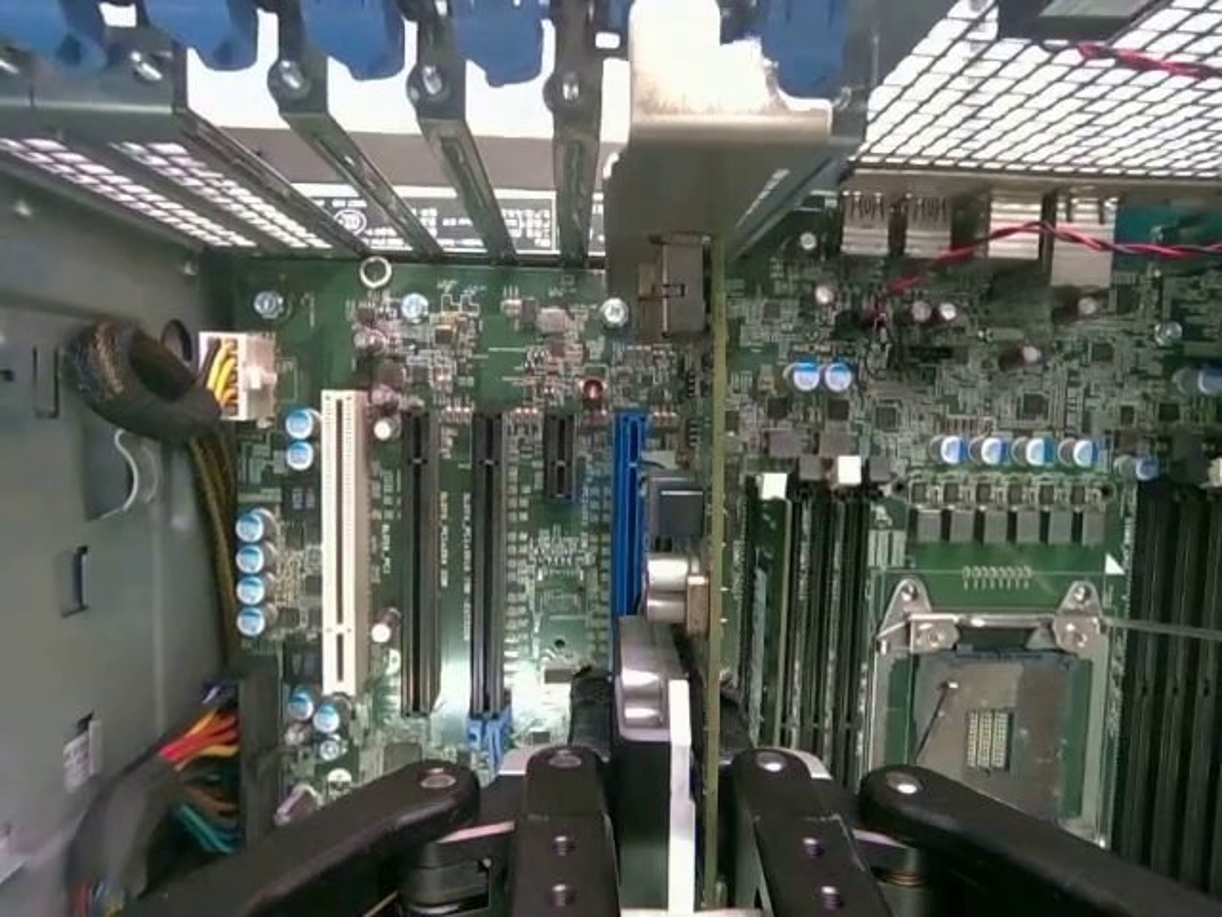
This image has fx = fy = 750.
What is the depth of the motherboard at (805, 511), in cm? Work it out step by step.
Physical size ≈ 27.5 cm
Edge pixels: (239, 482), (1137, 528)
Apparent size = √((1137 − 239)² + (528 − 482)²) = 899 px
Distance from the camera = focal length × physical size ÷ apparent size = 750 × 27.5 ÷ 899 = 22.9 cm
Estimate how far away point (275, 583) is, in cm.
22.0
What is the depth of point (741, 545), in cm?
22.7
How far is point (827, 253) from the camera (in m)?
0.216
